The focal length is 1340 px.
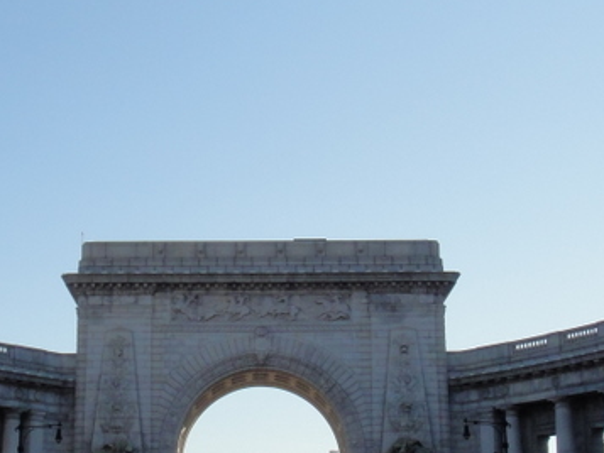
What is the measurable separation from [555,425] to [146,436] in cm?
2241

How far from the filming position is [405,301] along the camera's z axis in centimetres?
7719

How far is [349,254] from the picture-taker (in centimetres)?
7772

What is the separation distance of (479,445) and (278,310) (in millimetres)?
13731

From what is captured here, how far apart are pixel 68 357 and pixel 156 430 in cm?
707

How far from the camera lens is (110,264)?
77.5 metres

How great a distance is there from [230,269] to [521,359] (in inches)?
676

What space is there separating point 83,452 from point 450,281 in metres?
23.0

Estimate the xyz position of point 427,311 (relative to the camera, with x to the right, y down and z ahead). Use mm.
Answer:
(7197, 4934, 77148)

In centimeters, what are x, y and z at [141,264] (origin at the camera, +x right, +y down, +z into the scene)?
(-938, 223, 7773)

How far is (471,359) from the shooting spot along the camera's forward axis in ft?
253

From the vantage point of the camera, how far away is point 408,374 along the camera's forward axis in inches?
2991

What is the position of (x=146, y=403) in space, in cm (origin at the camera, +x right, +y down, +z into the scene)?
(-879, 999, 7508)

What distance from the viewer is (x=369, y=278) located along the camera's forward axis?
76595mm

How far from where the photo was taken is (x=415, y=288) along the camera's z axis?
3043 inches

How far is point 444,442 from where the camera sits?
75.3m

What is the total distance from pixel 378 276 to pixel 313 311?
4.23m

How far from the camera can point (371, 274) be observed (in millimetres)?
76477
